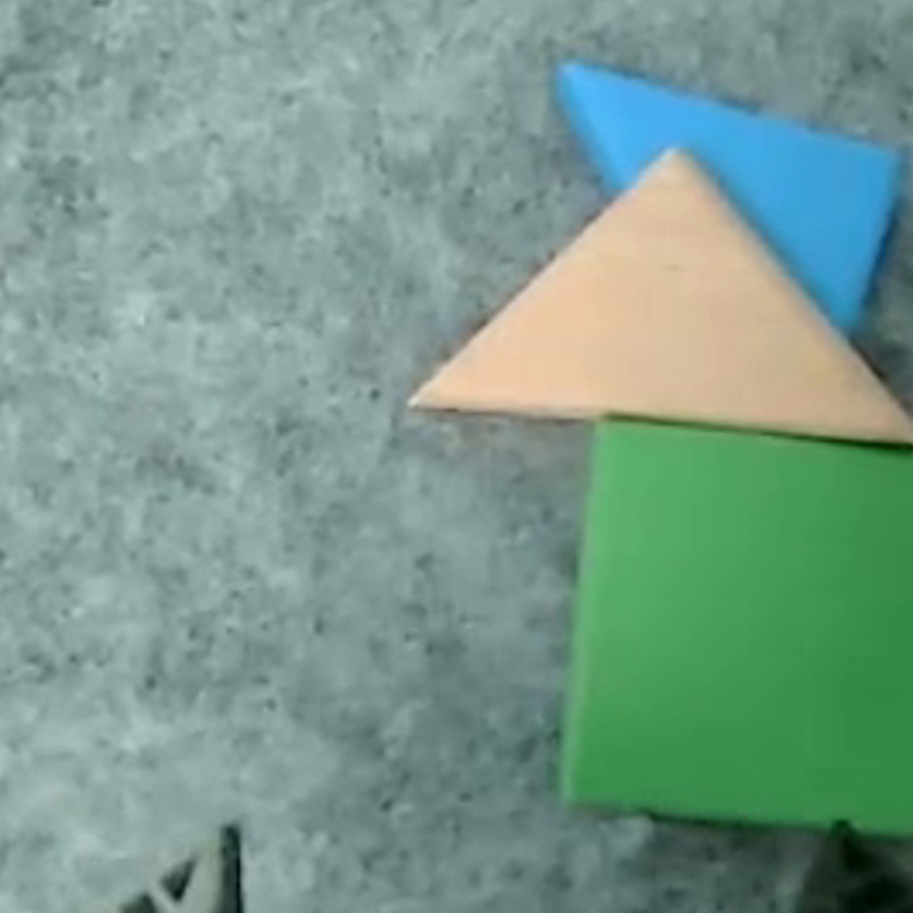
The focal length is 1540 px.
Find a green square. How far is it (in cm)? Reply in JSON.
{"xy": [773, 585], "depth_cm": 12.6}
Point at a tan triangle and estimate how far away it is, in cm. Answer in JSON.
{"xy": [667, 314], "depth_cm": 12.6}
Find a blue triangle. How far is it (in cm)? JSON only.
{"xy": [811, 190], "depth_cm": 13.4}
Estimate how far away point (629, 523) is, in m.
0.127
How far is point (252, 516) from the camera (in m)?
0.143
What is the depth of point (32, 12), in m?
0.148
